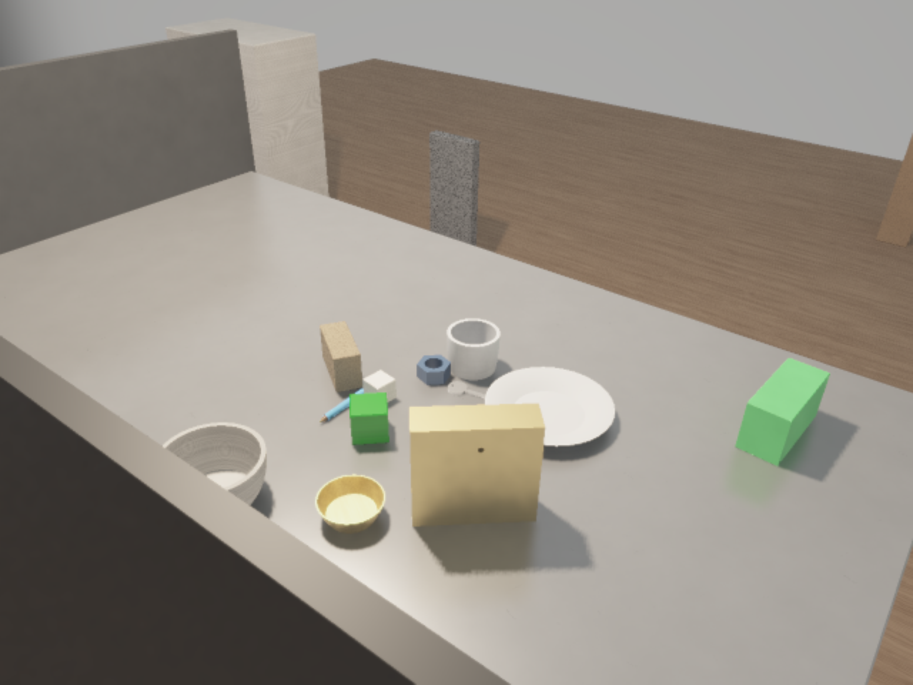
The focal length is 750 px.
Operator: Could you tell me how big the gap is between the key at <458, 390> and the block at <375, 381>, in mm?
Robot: 66
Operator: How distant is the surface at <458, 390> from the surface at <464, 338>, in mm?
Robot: 88
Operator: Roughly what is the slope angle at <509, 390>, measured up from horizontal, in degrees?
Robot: 23
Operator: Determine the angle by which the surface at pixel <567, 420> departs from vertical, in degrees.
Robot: 90
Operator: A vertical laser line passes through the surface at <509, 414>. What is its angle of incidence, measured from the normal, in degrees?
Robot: 0
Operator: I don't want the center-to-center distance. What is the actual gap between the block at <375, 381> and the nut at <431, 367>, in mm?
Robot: 46
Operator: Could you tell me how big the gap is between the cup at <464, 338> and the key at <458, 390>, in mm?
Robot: 11
